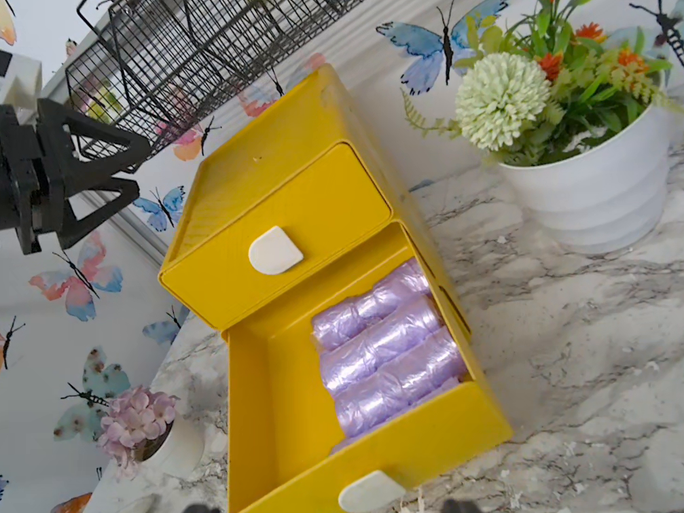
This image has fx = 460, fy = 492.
Work out how far the point at (75,426) is from the camera's viewpoint. No need to be exact. Use a full sentence.
Answer:
The distance from the camera to the point at (75,426) comes out to 699 mm.
Could you work out the distance between the point at (75,426) and the point at (278,1)? No need to be exact. Use a full sentence.
Answer:
The vector from the point at (75,426) to the point at (278,1) has a length of 656 mm.
Say the depth of the point at (367,450). No need to be exact. Use a full sentence.
Answer:
Along the camera's viewing axis, the point at (367,450) is 266 mm out.
Which object, the point at (501,17) or the point at (610,162), has more distance to the camera? Use a full sentence.
Answer:
In terms of distance to the camera, between the point at (501,17) and the point at (610,162) the larger belongs to the point at (501,17).
what depth is the point at (278,1) at
No need to be exact. Use a full sentence.
Answer:
The point at (278,1) appears at a camera distance of 508 mm.
What's the depth to the point at (104,8)? No need to be exact. Use a full sentence.
Answer:
The distance between the lens and the point at (104,8) is 561 mm.
Could you estimate how far the point at (460,160) is from the camera? No need to be exact. Use a full sentence.
Answer:
The camera sees the point at (460,160) at a depth of 622 mm.
